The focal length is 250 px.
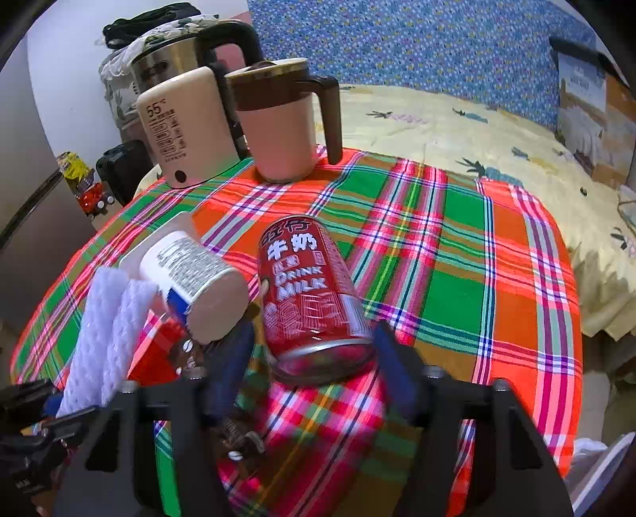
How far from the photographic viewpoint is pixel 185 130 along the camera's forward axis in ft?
0.86

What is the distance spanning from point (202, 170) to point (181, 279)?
0.824 feet

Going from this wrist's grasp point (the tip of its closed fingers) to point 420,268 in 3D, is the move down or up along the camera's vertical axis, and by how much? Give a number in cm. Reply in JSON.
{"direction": "up", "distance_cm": 3.4}

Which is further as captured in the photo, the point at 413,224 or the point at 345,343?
the point at 413,224

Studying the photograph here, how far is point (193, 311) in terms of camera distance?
114mm

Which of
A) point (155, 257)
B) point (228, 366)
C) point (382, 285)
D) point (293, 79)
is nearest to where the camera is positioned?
point (228, 366)

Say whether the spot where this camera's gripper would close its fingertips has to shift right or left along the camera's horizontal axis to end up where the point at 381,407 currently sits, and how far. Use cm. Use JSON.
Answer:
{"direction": "right", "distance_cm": 3.7}

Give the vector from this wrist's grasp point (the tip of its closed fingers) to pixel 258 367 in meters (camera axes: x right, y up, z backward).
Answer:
(-0.032, -0.025, -0.007)

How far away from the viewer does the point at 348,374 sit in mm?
122

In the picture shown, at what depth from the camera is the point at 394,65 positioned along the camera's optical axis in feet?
2.75

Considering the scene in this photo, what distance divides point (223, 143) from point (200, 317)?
0.28 m

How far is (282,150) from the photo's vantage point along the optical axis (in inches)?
9.92

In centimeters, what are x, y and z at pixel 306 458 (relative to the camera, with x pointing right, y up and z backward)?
(-0.2, -10.1, -9.8)

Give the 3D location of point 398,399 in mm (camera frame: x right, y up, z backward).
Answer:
(30, -46, -70)

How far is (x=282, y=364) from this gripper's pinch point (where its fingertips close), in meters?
0.03

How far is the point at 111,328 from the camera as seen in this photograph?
3.47 inches

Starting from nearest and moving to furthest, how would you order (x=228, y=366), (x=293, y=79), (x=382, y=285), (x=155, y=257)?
(x=228, y=366), (x=155, y=257), (x=382, y=285), (x=293, y=79)

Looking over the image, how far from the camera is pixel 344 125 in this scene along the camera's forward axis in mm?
612

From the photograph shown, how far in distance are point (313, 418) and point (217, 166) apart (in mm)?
330

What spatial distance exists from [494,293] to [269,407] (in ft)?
0.56

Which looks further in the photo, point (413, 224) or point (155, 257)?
point (413, 224)

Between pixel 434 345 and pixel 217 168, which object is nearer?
pixel 434 345

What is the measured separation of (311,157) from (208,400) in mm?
270

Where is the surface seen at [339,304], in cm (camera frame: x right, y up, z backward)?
(1.3, -1.8, -11.0)

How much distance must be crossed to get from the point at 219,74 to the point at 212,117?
6.6 cm

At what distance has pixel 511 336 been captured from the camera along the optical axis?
0.12m

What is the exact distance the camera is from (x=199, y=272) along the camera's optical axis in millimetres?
122
